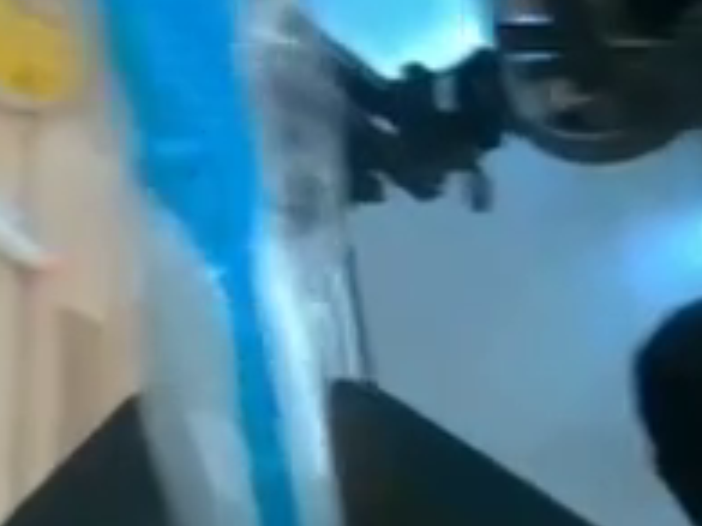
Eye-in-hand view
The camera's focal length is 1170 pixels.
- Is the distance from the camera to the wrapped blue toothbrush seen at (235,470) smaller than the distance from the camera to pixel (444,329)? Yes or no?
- Yes
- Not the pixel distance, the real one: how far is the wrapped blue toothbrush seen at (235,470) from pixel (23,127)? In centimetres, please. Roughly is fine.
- Looks like 47 cm.
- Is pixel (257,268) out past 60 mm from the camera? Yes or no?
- Yes
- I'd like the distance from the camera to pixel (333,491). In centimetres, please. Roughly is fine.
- Pixel (333,491) sits about 9 cm away.
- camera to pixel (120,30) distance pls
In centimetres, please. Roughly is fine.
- It's about 9 cm away.
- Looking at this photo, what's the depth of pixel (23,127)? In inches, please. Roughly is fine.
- 21 in.
